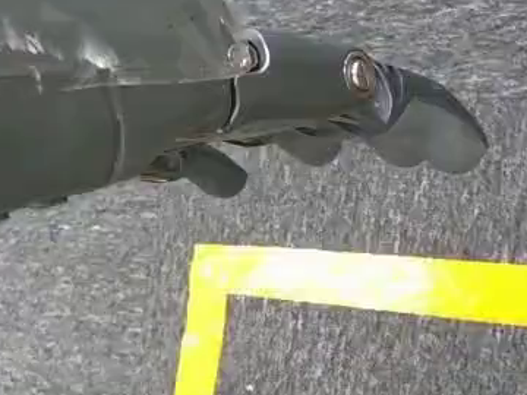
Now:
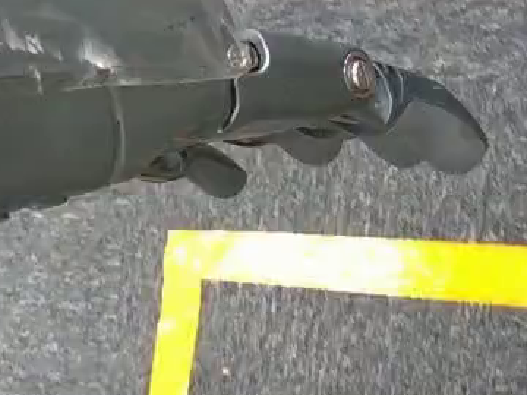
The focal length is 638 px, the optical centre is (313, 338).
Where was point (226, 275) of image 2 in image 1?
[252, 291]
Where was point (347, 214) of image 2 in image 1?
[377, 231]
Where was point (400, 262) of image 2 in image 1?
[429, 281]
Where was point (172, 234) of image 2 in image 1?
[198, 249]
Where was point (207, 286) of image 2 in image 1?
[232, 301]
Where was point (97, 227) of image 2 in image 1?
[124, 240]
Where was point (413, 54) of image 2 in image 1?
[446, 70]
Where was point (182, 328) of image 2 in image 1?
[206, 343]
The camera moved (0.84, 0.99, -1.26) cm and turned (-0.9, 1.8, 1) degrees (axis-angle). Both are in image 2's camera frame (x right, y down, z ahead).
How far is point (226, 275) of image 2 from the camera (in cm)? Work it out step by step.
Same point in image 1: (252, 291)
Lens distortion: small
Without the rotation = (252, 291) rotated by (0.9, -1.8, -1) degrees = (231, 282)
Disparity in y = 282 − 275 = 7 px, too small to triangulate
Depth ≈ 89.7 cm
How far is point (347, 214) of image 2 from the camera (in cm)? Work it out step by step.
Same point in image 1: (377, 231)
Lens distortion: small
Without the rotation = (377, 231) rotated by (0.9, -1.8, -1) degrees = (355, 220)
Disparity in x = 355 − 347 = 8 px, too small to triangulate
Depth ≈ 82.3 cm
